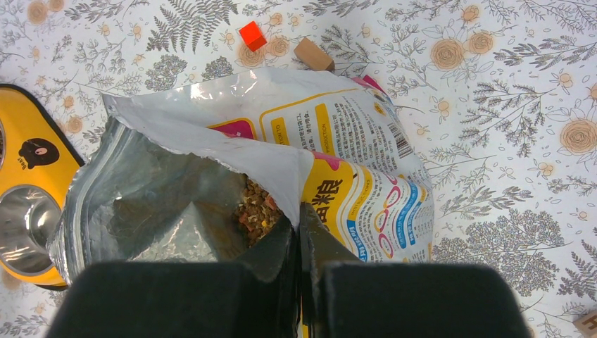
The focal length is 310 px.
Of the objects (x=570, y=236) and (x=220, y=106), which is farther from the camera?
(x=570, y=236)

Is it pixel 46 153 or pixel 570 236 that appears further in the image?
pixel 46 153

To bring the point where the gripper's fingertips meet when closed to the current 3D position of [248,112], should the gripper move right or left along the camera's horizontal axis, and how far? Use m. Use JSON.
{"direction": "left", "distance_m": 0.030}

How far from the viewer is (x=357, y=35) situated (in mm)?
406

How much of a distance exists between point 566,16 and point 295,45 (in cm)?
32.9

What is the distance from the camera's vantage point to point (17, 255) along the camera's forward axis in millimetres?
474

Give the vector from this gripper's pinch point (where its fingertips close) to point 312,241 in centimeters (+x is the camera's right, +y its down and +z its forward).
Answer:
(0.4, 0.3, -5.4)

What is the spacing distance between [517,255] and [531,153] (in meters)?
0.13

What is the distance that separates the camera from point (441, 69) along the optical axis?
38.6 centimetres

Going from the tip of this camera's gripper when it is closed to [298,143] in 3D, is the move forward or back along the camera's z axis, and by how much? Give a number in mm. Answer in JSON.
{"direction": "forward", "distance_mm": 39}

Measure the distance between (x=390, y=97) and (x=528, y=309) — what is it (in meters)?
0.31

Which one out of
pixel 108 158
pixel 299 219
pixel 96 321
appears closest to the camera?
pixel 96 321

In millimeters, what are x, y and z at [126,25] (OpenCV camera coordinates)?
(-275, -230, 473)

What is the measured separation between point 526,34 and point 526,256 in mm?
272

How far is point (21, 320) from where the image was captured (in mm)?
521

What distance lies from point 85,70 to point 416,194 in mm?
538

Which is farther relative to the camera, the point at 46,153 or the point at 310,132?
the point at 46,153

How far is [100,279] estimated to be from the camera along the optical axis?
3.4 cm

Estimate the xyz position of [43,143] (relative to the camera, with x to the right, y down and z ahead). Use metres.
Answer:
(-0.406, -0.046, 0.473)

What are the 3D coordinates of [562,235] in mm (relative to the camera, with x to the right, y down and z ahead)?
(314, 76, 363)

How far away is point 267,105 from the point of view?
0.607ft

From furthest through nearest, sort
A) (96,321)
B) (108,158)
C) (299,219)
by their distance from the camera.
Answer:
(108,158)
(299,219)
(96,321)

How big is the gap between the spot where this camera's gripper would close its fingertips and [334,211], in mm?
30

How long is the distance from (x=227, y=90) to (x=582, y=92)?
1.372 feet

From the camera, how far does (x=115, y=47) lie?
0.48 m

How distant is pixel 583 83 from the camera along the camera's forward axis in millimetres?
356

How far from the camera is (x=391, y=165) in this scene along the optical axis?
0.23 m
